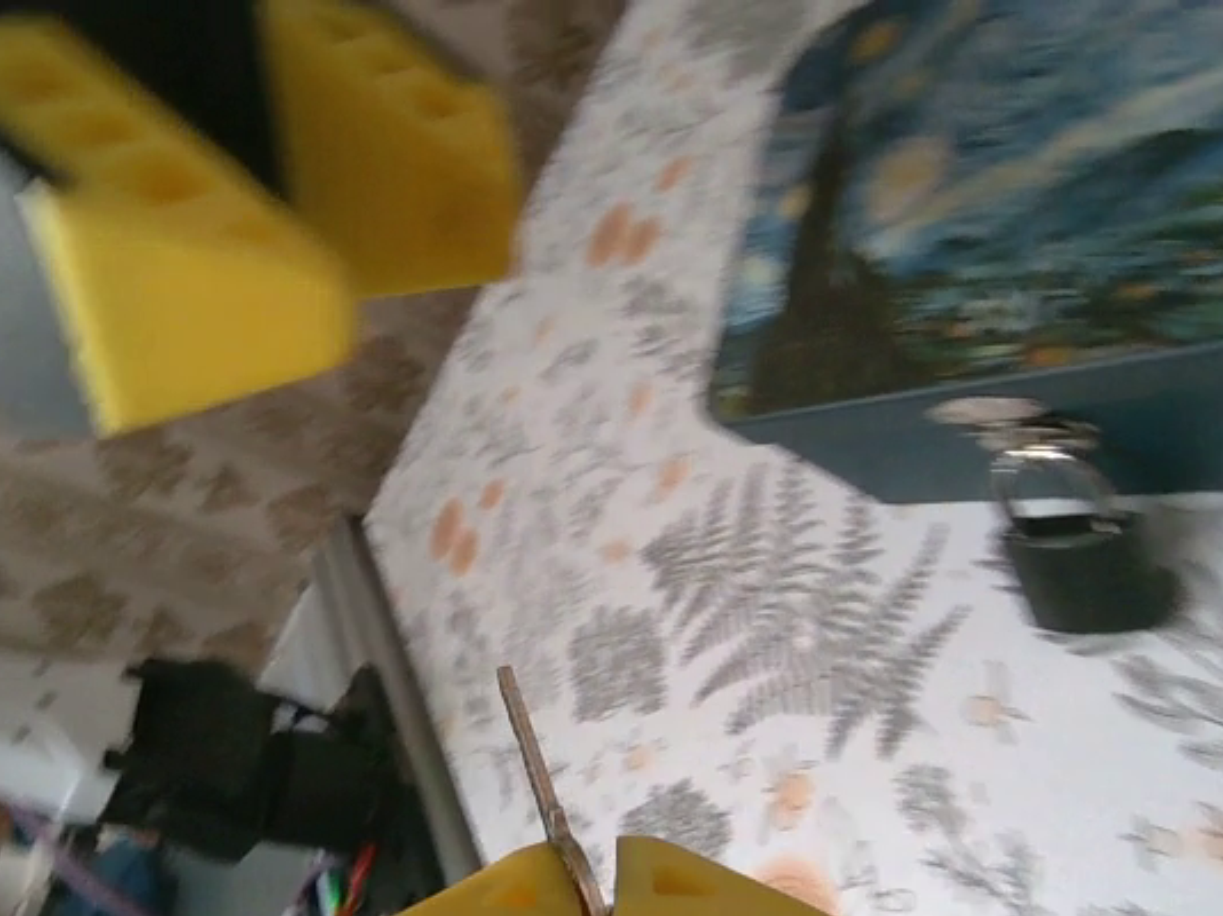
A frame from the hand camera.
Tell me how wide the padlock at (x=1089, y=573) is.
29 millimeters
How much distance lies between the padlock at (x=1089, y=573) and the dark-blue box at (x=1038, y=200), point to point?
83 millimeters
